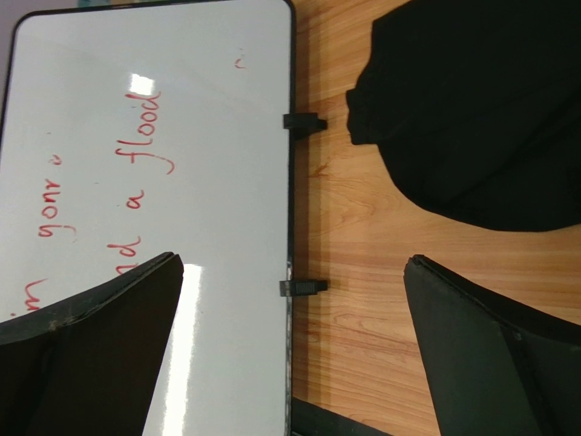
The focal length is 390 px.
**What is the depth value of the hem at (526, 109) (centimetres)? Round it.**
22 centimetres.

**Which has the lower depth value, the surface at (257, 245) or the surface at (511, 188)?**
The surface at (511, 188).

**distance camera the surface at (177, 131)
In centimetres, please. Round it.**
37 centimetres.

**Compute the depth of the surface at (556, 401) in camera coordinates. In centimetres, please. Round it.**
6 centimetres.

**What's the straight distance from the surface at (257, 245) over to the hem at (526, 109) (centimetres)? Round it.**
22 centimetres.

